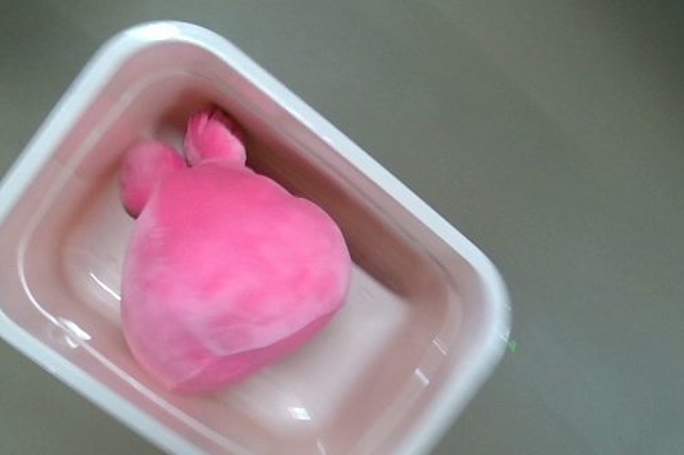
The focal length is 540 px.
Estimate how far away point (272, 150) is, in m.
0.438
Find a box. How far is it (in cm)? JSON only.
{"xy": [319, 439], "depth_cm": 51.4}
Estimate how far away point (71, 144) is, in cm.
36.6
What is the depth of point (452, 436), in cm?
54.1
